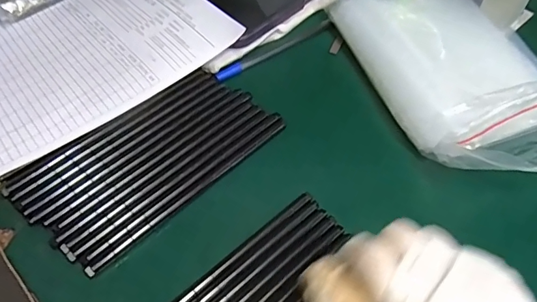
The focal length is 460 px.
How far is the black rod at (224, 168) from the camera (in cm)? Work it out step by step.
Edge pixels: (85, 274), (284, 123)
True size across the line of sight ≈ 17.5 cm
Size in pixels = √((284 - 85)² + (274 - 123)²) = 250 px
Distance from the camera = focal length · true size / size in pixels = 460 · 17.5 / 250 = 32.2 cm
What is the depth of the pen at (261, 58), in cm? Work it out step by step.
Edge pixels: (216, 78), (330, 21)
True size across the line of sight ≈ 11.3 cm
Size in pixels = √((330 - 216)² + (78 - 21)²) = 127 px
Distance from the camera = focal length · true size / size in pixels = 460 · 11.3 / 127 = 40.9 cm
